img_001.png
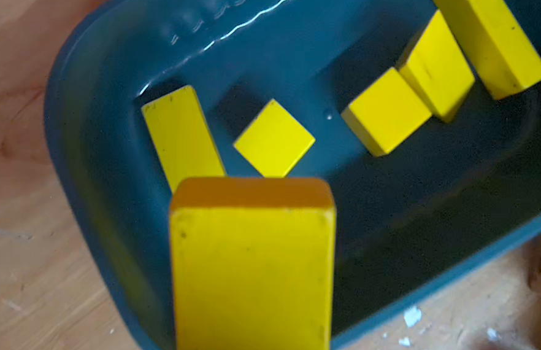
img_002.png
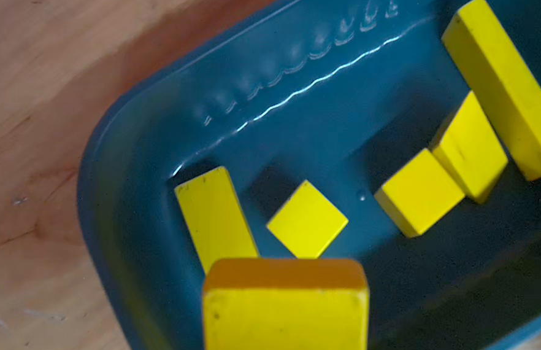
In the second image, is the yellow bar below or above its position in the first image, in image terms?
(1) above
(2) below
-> 2
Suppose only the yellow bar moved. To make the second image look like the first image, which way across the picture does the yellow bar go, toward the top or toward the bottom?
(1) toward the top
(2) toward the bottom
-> 1
